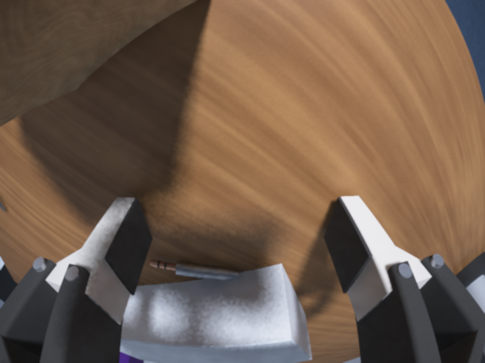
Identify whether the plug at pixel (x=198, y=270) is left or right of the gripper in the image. Left
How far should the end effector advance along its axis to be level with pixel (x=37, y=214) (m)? 0.006 metres
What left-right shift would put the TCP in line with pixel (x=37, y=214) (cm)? Left: 12.0 centimetres
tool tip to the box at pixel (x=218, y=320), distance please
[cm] 5.0 centimetres
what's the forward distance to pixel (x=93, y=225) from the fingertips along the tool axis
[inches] 0.2 inches
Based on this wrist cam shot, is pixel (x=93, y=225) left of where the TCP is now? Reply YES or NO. YES
